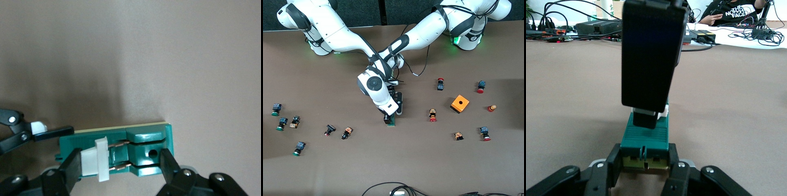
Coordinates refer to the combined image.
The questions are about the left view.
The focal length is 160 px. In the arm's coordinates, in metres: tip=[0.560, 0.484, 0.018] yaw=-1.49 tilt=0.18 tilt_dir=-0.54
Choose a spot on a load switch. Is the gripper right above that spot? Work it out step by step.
Load switch: at (147, 153)
Going straight down, the gripper lands at: (121, 156)
Error right in the image ≈ 0.025 m
Error up in the image ≈ 0.007 m
Image right, in the arm's axes = (cos(yaw), sin(yaw)) = (cos(-1.49), sin(-1.49)) = (0.081, -0.997)
Image up, in the arm's axes = (-sin(yaw), cos(yaw)) = (0.997, 0.081)
Move = error right × image right + error up × image up = 0.025 × (0.081, -0.997) + 0.007 × (0.997, 0.081) = (0.009, -0.024) m
Target = tip + move = (0.560, 0.484) + (0.009, -0.024) = (0.569, 0.460) m
Length of the move = √(0.009² + (-0.024)²) = 0.026 m
Lined up (within 0.02 m)? 0.026 ≥ 0.02, so no
